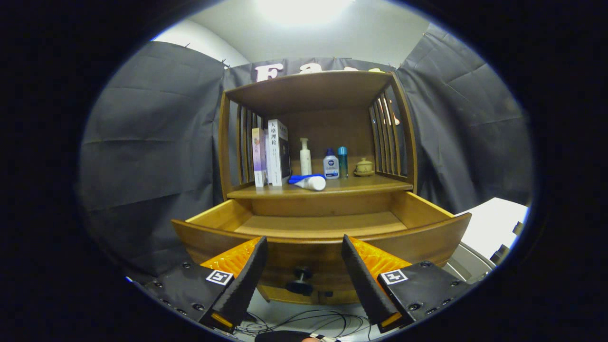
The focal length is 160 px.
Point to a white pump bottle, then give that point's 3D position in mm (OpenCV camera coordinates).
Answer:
[305,156], at (-9, -93, 615)

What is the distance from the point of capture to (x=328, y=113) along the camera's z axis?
0.687m

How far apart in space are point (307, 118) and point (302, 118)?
0.076ft

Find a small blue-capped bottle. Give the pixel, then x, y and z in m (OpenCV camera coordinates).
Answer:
[331, 164], at (0.091, -0.057, 0.599)

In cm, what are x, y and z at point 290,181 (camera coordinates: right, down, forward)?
(-6.1, 1.8, 55.8)

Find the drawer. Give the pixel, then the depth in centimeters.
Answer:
[323,228], 40.5 centimeters

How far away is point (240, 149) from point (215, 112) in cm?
78.3

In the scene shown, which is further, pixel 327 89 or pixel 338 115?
pixel 338 115

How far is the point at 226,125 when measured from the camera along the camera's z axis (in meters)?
0.419

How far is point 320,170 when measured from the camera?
71.6 cm

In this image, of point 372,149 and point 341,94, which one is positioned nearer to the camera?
point 341,94

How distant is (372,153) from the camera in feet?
2.218

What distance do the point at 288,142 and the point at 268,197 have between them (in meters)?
0.358

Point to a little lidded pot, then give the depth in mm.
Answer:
[364, 166], 594 mm

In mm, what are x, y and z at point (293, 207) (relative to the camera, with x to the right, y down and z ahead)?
(-47, 112, 497)

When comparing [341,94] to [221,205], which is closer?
[221,205]

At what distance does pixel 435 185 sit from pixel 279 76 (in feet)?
5.362

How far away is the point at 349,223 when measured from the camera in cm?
41.4

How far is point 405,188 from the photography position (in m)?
0.351

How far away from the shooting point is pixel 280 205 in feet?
1.648

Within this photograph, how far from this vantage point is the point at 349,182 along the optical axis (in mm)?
490

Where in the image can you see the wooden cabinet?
(317,142)

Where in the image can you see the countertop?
[351, 186]
